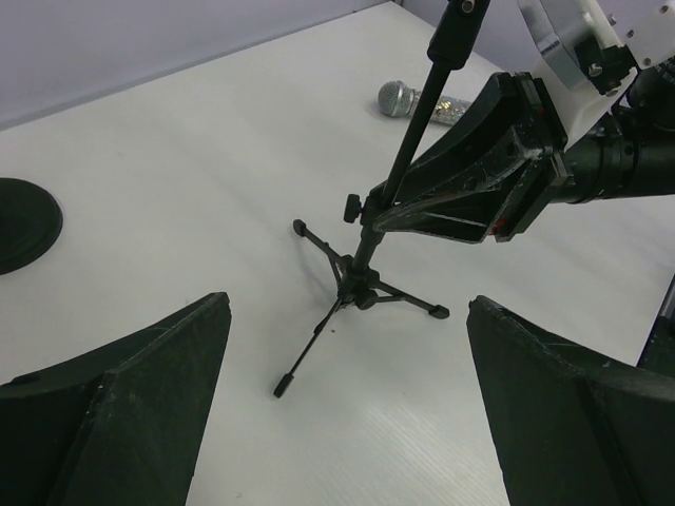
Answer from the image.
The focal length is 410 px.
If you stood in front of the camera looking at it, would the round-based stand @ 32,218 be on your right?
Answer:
Yes
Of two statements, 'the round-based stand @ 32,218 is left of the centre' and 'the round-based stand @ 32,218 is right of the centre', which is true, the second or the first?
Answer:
The first
